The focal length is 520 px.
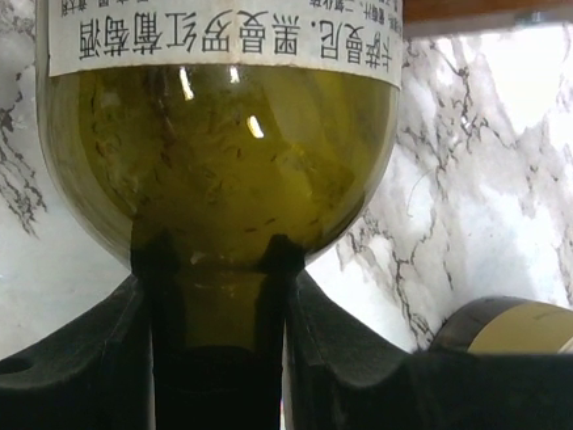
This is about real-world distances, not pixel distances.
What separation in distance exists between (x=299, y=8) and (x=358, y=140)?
0.083 ft

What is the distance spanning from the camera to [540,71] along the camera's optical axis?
24.4cm

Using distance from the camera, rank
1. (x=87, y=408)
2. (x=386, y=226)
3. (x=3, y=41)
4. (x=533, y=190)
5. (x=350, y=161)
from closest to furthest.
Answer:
(x=87, y=408) → (x=350, y=161) → (x=3, y=41) → (x=386, y=226) → (x=533, y=190)

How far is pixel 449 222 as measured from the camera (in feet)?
0.764

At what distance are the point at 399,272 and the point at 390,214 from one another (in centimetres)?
2.6

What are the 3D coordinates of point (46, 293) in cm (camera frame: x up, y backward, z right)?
(-2.8, -17.6, -8.5)

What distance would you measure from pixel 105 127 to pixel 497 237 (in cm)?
20.6

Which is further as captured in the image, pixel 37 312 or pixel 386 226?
pixel 386 226

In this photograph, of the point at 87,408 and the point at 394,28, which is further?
the point at 394,28

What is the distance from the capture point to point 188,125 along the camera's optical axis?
80 millimetres

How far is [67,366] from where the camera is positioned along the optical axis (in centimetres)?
7.3

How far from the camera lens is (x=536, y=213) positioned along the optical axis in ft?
0.820

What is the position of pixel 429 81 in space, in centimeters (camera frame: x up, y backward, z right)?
(5.7, -22.3, 6.1)

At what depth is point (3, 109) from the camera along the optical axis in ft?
0.542

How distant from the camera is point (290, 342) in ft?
0.362

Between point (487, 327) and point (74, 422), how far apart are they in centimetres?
18.3

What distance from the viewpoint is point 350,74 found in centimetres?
8.6

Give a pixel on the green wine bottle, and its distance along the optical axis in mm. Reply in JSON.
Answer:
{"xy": [217, 131], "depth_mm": 80}
